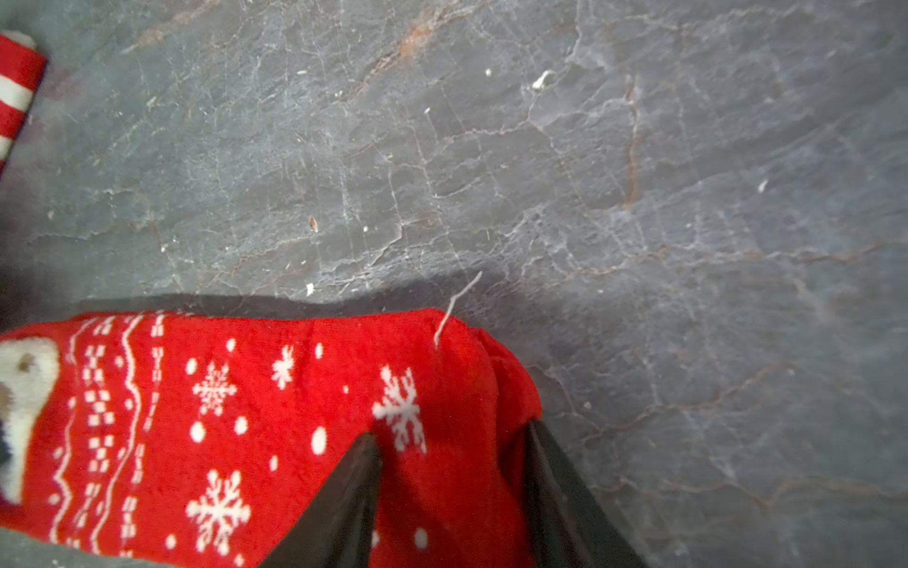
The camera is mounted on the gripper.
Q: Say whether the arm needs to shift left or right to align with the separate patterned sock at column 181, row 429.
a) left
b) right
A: a) left
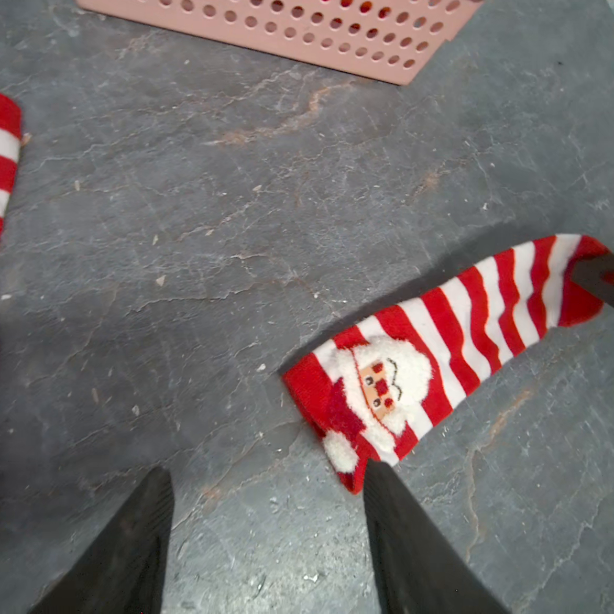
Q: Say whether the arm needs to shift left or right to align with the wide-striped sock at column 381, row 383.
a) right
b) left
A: a) right
